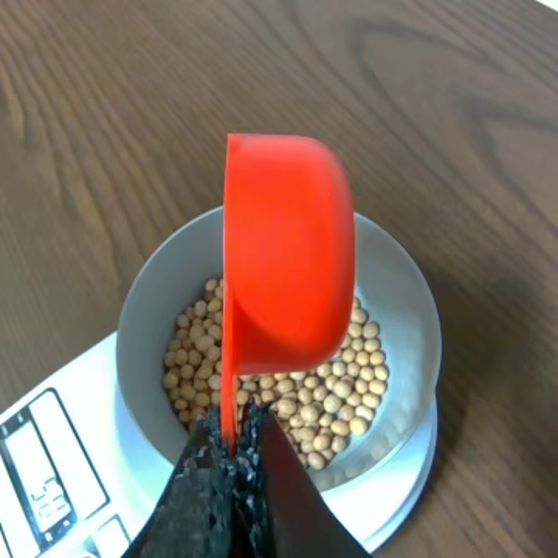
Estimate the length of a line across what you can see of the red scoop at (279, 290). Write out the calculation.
Physical span ≈ 2.6 cm
Edges: (225, 290), (352, 292)
Span in pixels = sqrt((352 - 225)^2 + (292 - 290)^2) = 127 px
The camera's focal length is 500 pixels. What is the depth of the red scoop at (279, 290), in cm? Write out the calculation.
Depth = focal length * physical span / span in pixels = 500 * 2.6 / 127 = 10.2 cm
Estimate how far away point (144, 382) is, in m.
0.203
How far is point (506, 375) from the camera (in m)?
0.244
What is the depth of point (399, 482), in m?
0.198
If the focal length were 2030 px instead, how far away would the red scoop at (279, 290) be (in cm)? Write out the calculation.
Depth = focal length * physical span / span in pixels = 2030 * 2.6 / 127 = 41.6 cm
